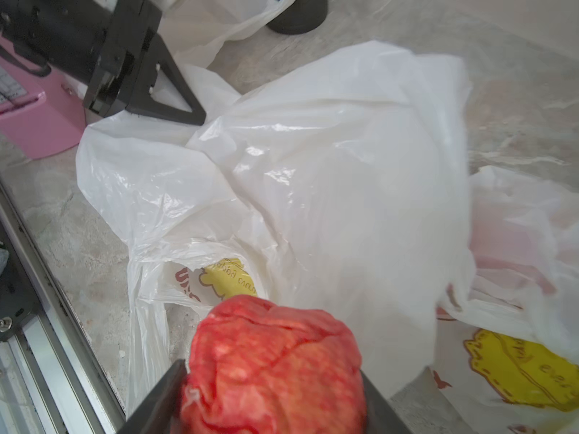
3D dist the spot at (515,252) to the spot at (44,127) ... 555 mm
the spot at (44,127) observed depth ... 317 mm
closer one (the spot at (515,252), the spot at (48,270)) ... the spot at (515,252)
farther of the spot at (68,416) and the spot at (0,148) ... the spot at (0,148)
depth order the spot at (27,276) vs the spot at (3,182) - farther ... the spot at (3,182)
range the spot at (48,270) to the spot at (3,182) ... 178 mm
